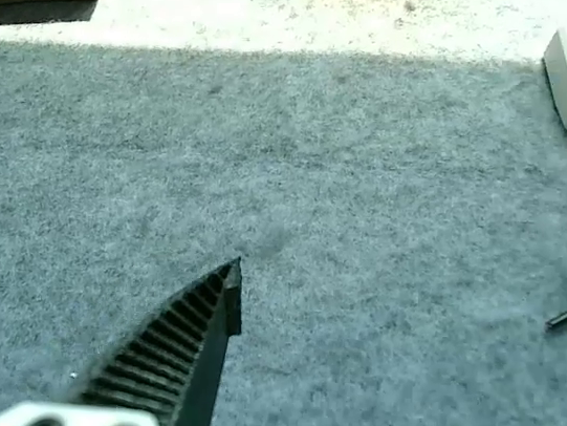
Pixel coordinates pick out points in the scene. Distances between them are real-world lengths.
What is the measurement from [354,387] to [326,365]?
0.040ft

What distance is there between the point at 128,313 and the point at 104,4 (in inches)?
7.52

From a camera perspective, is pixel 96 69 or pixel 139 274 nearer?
pixel 139 274

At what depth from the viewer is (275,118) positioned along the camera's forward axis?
0.745 feet

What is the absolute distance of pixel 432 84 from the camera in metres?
0.23

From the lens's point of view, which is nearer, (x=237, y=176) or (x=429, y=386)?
(x=429, y=386)

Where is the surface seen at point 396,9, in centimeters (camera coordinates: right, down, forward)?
(6.0, -10.8, 25.2)

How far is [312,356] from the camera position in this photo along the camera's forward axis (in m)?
0.18

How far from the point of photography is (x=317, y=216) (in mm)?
201

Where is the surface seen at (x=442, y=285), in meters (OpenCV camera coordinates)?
(0.061, 0.028, 0.184)

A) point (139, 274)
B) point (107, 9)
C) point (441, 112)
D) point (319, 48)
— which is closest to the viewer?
point (139, 274)

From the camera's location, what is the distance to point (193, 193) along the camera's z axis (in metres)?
0.21

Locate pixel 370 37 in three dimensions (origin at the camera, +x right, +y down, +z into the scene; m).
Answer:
(0.045, -0.091, 0.245)

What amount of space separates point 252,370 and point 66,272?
0.300 ft

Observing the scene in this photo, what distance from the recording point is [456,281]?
0.605 feet

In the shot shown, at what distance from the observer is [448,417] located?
0.539 ft

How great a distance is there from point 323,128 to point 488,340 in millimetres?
112

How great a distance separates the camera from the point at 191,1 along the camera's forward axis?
0.27 metres

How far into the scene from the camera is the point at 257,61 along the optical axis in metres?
0.24

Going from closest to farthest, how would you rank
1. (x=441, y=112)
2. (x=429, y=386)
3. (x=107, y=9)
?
(x=429, y=386) → (x=441, y=112) → (x=107, y=9)

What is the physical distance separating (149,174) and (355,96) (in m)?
0.10

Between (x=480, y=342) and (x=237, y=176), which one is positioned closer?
(x=480, y=342)

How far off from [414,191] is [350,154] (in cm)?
3.2
